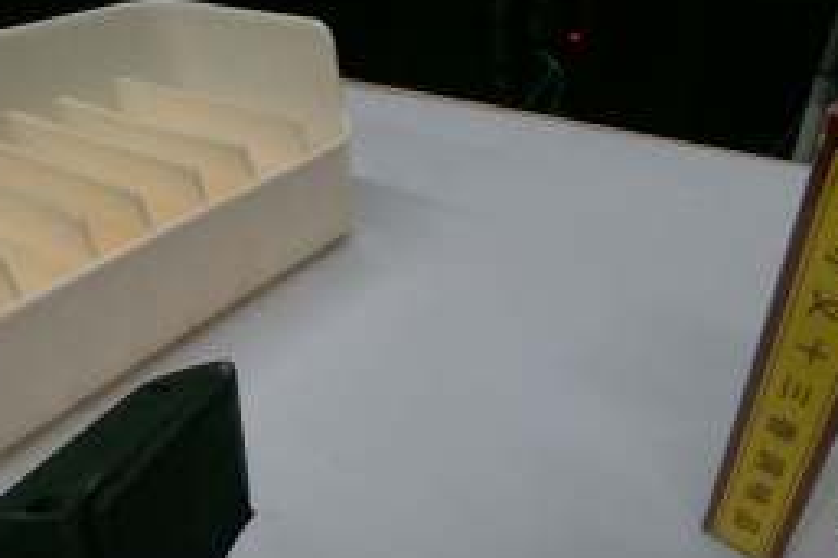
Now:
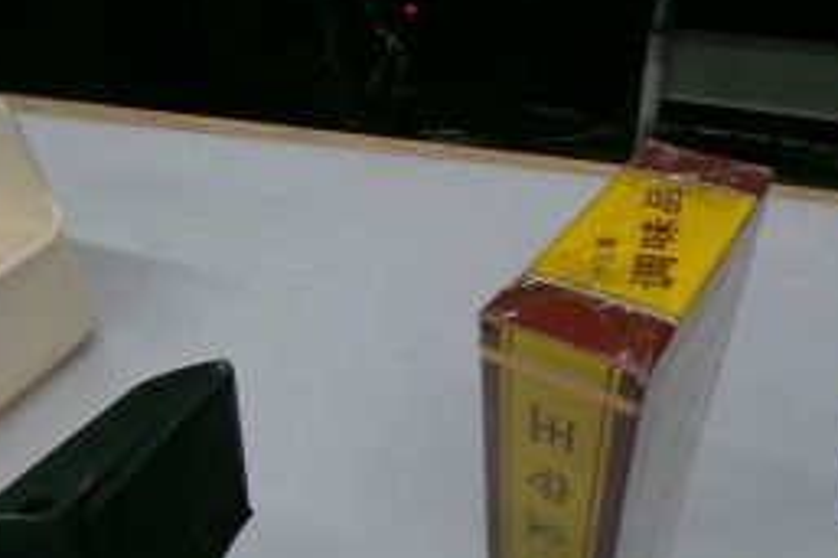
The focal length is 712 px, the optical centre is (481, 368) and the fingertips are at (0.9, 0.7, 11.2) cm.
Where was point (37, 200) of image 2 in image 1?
[333, 111]
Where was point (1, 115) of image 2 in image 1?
[325, 39]
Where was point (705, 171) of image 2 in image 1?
out of view
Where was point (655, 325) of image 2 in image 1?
out of view
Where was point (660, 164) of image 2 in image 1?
out of view
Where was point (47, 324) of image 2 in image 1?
[325, 212]
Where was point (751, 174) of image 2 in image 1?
out of view
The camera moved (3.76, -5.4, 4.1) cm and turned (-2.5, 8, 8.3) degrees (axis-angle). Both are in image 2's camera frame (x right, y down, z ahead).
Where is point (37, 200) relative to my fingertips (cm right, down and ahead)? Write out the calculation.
Same point in image 1: (333, 111)
Lens distortion: small
Without the rotation = (333, 111) rotated by (2.5, -8, -8.3) degrees = (181, 96)
Shift in x = 181 - 37 = 144 px
Pixels from centre = 181 - 481 = -300 px
Depth = (focal length * move right - pixels from centre * move ahead) / shift = (712 * 3.76 - (-300) * 4.1) / 144 = (2677.12 - (-1230)) / 144 = 3907.12 / 144 = 27.1 cm
Right of the camera ~ -17.1 cm
Down from the camera ~ -6.5 cm
From the fingertips = (right, down, depth) - fingertips = (-17.1, -6.5, 27.1) - (0.9, 0.7, 11.2) = (-18.0, -7.2, 15.9) cm
If I closed now, would that point be between the fingertips? no
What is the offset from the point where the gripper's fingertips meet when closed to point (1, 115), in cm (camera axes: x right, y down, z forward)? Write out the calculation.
Same point in image 1: (325, 39)
Lens distortion: small
Without the rotation = (325, 39) rotated by (2.5, -8, -8.3) degrees = (160, 19)
Shift in x = 160 - 1 = 159 px
Pixels from centre = 160 - 481 = -321 px
Depth = (focal length * move right - pixels from centre * move ahead) / shift = (712 * 3.76 - (-321) * 4.1) / 159 = (2677.12 - (-1316.1)) / 159 = 3993.22 / 159 = 25.1 cm
Right of the camera ~ -17.1 cm
Down from the camera ~ -9.0 cm
From the fingertips = (right, down, depth) - fingertips = (-17.1, -9.0, 25.1) - (0.9, 0.7, 11.2) = (-18.0, -9.7, 13.9) cm
If I closed now, would that point be between the fingertips? no
